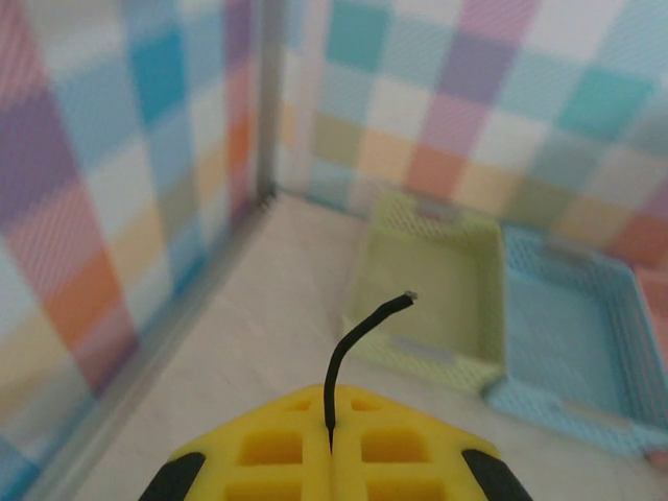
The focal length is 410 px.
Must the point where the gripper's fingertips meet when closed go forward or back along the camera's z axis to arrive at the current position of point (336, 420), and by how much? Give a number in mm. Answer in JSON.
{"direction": "back", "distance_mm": 19}

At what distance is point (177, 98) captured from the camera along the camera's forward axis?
468 mm

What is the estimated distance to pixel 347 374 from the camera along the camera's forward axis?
545mm

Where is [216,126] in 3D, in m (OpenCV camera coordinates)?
(-0.157, -0.176, 0.576)

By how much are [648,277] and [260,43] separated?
0.705 metres

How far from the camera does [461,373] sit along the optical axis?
0.513 metres

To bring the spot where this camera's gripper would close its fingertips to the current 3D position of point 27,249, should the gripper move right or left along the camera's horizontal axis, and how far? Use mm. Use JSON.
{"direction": "left", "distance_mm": 251}

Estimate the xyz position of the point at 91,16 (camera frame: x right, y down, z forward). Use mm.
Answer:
(-188, -187, 322)

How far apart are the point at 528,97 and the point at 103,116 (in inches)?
20.86

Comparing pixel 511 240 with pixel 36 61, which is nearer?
pixel 36 61

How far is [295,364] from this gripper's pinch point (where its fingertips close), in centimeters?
46.6

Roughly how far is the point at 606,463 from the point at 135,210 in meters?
0.650

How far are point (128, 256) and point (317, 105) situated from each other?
1.261ft

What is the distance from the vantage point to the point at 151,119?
43.6 centimetres

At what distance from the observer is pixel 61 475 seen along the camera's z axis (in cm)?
43.5

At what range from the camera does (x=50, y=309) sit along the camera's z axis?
385 mm

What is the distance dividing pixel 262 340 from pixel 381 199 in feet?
0.998

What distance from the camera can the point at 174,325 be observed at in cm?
57.3

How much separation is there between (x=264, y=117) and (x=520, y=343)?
0.548 metres

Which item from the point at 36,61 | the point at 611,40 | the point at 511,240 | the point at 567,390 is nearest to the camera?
the point at 36,61

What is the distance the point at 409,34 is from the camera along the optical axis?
563 mm

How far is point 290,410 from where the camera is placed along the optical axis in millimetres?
78

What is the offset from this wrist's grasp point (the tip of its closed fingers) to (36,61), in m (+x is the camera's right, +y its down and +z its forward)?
(-0.211, -0.172, 0.199)

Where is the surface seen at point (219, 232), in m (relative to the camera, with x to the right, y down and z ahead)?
(-0.189, -0.034, 0.714)

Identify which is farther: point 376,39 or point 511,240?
point 511,240

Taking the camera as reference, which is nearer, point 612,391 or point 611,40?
point 611,40

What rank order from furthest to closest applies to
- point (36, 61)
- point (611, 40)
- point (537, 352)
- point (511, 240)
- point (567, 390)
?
point (511, 240)
point (537, 352)
point (567, 390)
point (611, 40)
point (36, 61)
